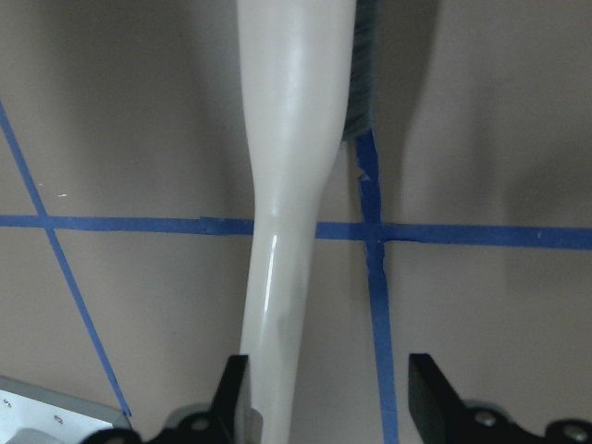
- viewer distance to the point at (x=252, y=418): 6.4 inches.
- camera-to-point at (x=480, y=59) distance: 6.8 inches.
- proximity winner the point at (x=57, y=350) vs the point at (x=459, y=318): The point at (x=459, y=318).
- the point at (x=459, y=318) distance from the point at (x=252, y=418): 4.6 inches.
- the point at (x=371, y=363) depth from viewpoint: 9.8 inches.
- farther object (the point at (x=375, y=425) | the point at (x=365, y=221)): The point at (x=375, y=425).
